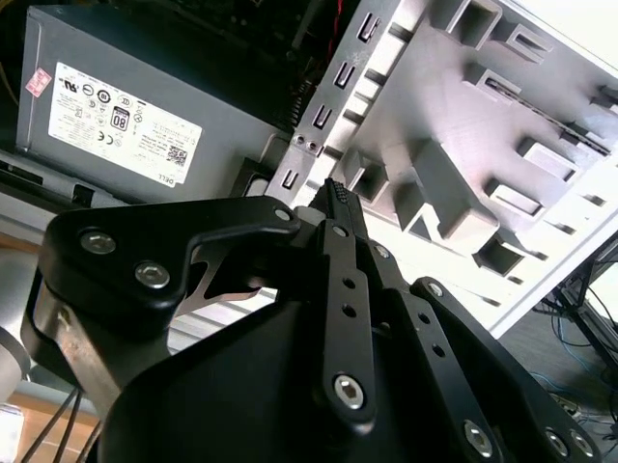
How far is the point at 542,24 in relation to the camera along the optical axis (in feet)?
1.001

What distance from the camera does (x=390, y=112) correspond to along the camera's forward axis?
1.141 ft

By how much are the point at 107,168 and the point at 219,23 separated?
162mm

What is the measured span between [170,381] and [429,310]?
6.8 cm

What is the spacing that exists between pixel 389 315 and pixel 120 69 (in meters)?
0.179

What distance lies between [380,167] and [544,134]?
6.02 inches

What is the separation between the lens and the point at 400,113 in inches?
13.67

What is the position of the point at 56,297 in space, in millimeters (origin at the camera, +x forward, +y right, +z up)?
(75, -50, -14)

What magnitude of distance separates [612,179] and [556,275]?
124 mm

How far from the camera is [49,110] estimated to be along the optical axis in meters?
0.203

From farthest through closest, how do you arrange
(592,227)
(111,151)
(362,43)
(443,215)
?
(592,227)
(443,215)
(111,151)
(362,43)

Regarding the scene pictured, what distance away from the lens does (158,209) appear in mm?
94

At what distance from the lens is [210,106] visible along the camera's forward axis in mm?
199

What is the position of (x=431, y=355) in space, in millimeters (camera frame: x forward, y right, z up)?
(83, 27, -28)

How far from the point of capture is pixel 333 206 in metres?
0.145

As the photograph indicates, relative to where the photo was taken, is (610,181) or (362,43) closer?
(362,43)

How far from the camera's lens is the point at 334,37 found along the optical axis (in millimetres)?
175

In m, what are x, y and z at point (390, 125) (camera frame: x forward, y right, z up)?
(0.354, 0.077, 0.095)

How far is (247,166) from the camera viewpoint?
0.686 feet

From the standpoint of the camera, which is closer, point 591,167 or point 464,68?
point 464,68

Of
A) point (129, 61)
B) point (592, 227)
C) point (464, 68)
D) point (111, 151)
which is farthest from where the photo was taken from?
point (592, 227)

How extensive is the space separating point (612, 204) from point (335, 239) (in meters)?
0.416

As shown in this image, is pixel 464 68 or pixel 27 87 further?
pixel 464 68
